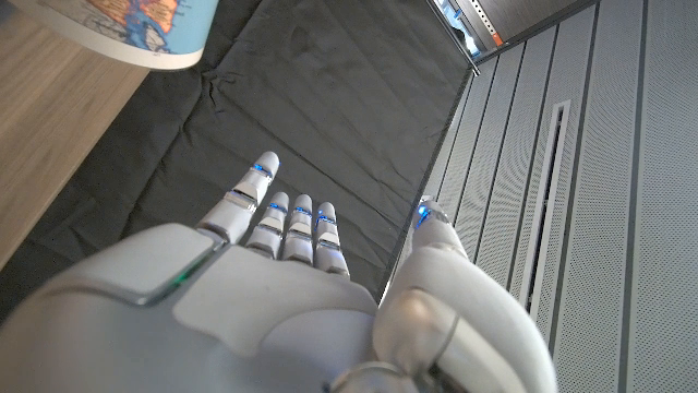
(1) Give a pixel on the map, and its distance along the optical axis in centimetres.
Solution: x=147, y=26, 15 cm
